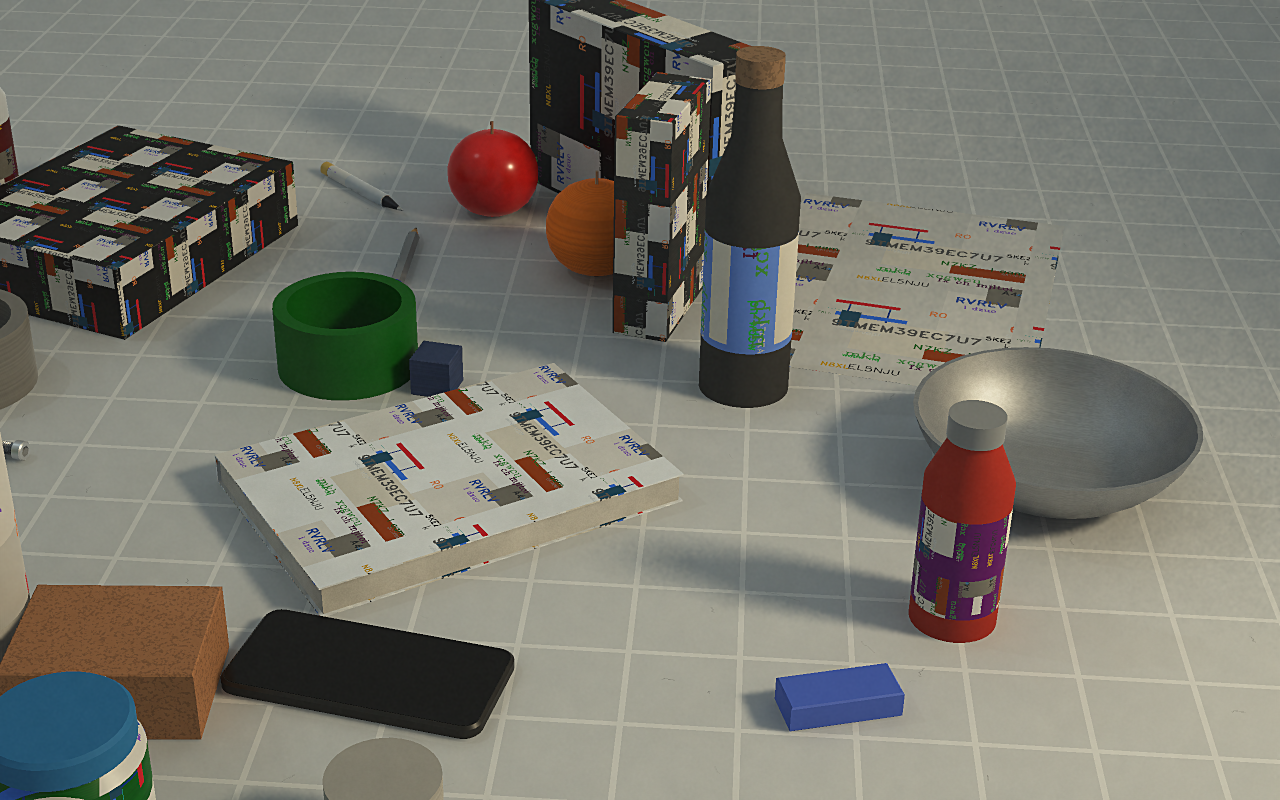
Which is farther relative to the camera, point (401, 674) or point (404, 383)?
point (404, 383)

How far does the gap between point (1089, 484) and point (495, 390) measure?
1.234ft

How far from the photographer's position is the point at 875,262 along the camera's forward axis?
139.3 centimetres

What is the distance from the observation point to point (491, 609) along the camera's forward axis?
1000mm

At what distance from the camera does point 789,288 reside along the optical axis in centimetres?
116.9

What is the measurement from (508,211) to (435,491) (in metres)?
0.422

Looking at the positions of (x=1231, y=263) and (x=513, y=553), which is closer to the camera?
(x=513, y=553)

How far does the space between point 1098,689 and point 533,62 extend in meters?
0.739

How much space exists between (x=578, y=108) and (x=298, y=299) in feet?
1.050

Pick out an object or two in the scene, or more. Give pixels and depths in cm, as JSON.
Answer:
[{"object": "block", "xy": [839, 697], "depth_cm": 91.6}, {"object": "bowl", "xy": [1070, 426], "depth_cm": 116.3}]

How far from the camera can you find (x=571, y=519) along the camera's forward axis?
105.9cm

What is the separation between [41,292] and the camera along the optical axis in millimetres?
1275

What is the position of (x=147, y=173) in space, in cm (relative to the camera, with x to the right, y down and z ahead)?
(-37.2, -17.1, 137.8)

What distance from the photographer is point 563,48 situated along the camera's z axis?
4.686 feet

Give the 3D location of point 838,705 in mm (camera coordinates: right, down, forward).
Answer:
(99, 153, 914)

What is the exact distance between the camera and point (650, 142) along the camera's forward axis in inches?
47.43

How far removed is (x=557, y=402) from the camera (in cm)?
116.0

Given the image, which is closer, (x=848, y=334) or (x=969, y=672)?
(x=969, y=672)
